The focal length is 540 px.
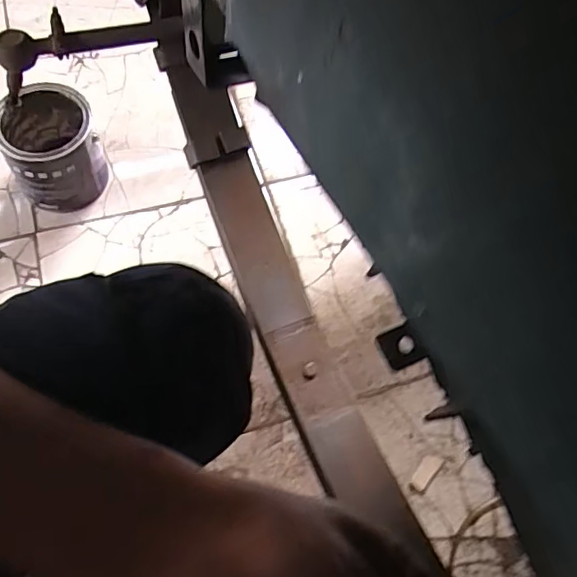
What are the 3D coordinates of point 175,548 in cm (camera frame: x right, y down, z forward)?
(-4.2, 9.4, 20.3)

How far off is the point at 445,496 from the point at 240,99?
73.9 cm

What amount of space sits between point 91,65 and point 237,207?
2.018 feet

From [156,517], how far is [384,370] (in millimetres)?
674

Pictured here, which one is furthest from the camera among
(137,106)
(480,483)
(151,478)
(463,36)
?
(137,106)

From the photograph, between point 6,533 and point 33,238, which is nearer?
point 6,533

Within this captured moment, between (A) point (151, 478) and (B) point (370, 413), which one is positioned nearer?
(A) point (151, 478)

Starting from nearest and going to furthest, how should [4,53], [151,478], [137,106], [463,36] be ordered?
[151,478] → [463,36] → [4,53] → [137,106]

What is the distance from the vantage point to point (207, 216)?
3.005ft

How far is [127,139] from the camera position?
962mm

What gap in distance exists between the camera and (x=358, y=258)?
904 millimetres

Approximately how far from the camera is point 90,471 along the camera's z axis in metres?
0.23

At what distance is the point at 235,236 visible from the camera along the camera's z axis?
0.58 m

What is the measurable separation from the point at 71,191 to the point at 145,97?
26.2 centimetres

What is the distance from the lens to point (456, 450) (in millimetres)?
802

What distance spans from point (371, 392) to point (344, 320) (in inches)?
4.56

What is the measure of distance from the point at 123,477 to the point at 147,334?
131 millimetres

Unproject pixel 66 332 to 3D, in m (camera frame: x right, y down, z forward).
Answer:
(-0.140, 0.027, 0.332)

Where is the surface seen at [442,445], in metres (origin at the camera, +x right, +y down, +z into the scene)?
(0.219, 0.221, 0.808)

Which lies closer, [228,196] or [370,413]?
[228,196]

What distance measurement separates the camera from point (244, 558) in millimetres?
190

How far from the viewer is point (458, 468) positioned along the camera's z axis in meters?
0.79

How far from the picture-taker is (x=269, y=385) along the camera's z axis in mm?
824
